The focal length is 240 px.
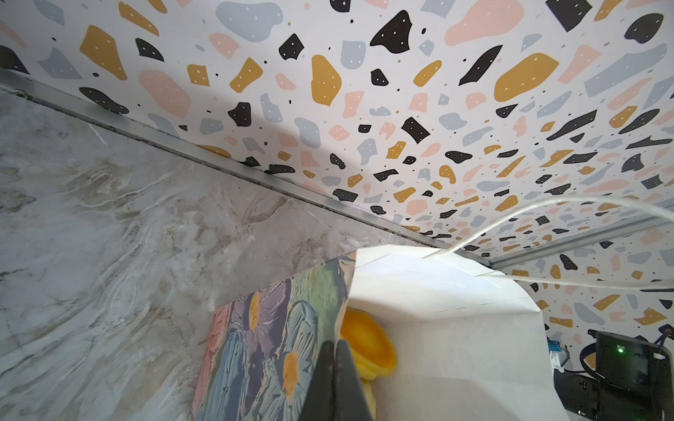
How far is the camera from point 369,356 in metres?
0.253

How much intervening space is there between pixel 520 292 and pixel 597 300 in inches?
28.10

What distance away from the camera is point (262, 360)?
137mm

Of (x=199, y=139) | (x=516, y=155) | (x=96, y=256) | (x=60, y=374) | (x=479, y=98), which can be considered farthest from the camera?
(x=516, y=155)

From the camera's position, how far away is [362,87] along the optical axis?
0.305 metres

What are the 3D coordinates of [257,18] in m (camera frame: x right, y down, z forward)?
(-0.077, -0.192, 0.240)

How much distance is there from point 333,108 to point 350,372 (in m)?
0.322

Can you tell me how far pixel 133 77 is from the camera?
288 mm

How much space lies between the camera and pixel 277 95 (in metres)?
0.313

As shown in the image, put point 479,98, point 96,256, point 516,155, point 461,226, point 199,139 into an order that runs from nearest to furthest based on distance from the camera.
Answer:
point 96,256 < point 479,98 < point 199,139 < point 516,155 < point 461,226

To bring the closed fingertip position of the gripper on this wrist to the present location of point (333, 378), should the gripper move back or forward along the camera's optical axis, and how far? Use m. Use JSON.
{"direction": "back", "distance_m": 0.021}

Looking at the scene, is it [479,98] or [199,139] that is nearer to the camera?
[479,98]

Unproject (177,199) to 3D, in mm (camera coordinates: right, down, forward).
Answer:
(-213, -26, 322)

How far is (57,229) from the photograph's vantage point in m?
0.246

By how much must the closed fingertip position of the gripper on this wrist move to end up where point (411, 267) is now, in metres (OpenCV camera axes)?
(0.057, -0.019, 0.074)

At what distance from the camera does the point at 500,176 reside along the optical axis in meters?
0.464

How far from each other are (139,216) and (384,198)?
426 mm

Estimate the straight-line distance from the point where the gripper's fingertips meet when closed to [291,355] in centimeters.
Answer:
2.7

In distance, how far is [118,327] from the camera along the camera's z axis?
0.806 feet

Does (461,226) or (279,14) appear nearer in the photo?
(279,14)

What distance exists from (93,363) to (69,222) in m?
0.141

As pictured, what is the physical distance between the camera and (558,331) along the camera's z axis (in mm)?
679

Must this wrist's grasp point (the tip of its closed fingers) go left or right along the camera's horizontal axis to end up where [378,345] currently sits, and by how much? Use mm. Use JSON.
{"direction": "right", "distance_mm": 52}

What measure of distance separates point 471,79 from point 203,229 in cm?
40.0

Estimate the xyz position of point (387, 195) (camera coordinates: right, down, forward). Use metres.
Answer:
(0.119, -0.050, 0.514)

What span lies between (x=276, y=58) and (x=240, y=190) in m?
0.188

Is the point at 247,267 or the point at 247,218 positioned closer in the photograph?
the point at 247,267
